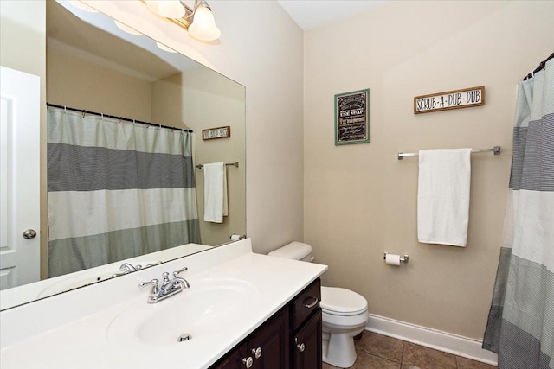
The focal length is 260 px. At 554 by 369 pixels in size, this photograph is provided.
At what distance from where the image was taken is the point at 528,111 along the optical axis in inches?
59.6

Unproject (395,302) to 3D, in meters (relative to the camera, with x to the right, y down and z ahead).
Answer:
(0.93, 0.93, 2.02)

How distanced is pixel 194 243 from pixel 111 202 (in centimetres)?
44

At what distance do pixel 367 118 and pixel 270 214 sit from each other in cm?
111

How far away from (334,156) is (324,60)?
861 millimetres

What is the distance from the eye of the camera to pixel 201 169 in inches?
53.3

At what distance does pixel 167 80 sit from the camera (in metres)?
1.17

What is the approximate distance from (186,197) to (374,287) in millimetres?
1684

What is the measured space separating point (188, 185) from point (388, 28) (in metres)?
1.94

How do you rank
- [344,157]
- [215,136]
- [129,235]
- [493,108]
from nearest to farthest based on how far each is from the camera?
[129,235]
[215,136]
[493,108]
[344,157]

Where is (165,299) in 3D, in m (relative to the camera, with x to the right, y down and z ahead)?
(-0.41, 0.43, 0.96)

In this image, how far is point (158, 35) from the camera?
3.68 ft

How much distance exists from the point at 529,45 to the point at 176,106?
2.15 meters

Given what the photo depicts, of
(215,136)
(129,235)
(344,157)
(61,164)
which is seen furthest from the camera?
(344,157)

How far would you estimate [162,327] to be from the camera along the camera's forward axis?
88cm

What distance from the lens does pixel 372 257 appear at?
2.10 metres

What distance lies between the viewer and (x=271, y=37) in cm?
190

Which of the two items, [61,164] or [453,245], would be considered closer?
[61,164]

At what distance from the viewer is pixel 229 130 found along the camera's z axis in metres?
1.51

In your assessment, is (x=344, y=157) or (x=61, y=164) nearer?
(x=61, y=164)

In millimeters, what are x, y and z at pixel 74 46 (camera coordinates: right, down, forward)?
(-693, -475, 881)

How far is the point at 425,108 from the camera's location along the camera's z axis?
1878 millimetres

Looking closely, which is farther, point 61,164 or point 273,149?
point 273,149
